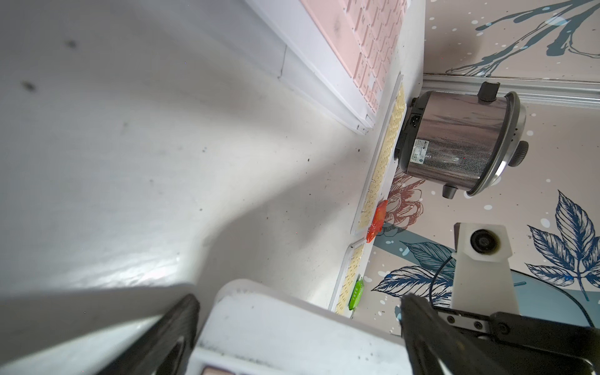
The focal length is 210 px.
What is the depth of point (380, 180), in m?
0.404
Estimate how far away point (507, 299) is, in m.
0.179
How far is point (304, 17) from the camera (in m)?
0.089
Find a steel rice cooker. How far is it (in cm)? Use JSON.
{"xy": [459, 143], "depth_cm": 40.7}
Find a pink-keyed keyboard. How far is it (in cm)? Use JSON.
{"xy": [359, 25], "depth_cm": 13.2}
